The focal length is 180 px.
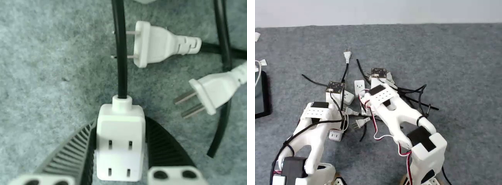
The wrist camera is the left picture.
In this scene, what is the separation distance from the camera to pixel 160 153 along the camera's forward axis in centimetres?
8.4

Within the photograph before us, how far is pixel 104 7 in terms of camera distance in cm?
8.9

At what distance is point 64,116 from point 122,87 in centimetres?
4.7

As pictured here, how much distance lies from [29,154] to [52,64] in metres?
0.067

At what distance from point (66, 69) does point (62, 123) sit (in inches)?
1.42

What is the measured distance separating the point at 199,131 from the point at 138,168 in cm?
5.0

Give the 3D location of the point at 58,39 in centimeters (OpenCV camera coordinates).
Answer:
(-3.3, -2.8, 9.5)

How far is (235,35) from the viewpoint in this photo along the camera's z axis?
98 mm

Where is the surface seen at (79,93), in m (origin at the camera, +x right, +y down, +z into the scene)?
(-0.025, 0.002, 0.107)

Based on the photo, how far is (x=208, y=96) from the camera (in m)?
0.095

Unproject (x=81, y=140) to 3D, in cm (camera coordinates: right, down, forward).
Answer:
(-2.0, 2.7, 9.3)

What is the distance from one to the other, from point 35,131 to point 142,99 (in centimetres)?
7.3

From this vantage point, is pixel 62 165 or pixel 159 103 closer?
pixel 62 165

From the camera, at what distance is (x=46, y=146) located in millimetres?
120

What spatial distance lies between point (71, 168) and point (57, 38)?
2.58 inches

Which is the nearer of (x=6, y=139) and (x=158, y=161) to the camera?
(x=158, y=161)

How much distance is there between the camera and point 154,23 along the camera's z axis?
0.304ft

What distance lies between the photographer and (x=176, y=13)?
3.59 inches

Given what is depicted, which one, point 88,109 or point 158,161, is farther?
point 88,109

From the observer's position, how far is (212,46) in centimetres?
9.7

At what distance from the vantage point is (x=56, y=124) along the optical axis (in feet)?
0.375
